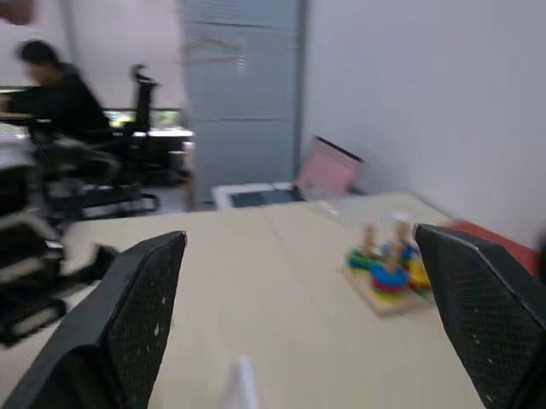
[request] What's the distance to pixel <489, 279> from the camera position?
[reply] 69 millimetres from the camera.
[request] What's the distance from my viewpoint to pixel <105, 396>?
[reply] Roughly 61 millimetres.
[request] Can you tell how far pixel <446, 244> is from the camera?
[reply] Roughly 86 millimetres.
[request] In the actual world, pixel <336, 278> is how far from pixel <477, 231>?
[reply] ~293 millimetres
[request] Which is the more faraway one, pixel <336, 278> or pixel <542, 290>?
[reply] Pixel <336, 278> lies farther out.
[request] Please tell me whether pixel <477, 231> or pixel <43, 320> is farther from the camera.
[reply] Farther: pixel <477, 231>
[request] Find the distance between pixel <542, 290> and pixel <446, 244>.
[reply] 24 millimetres
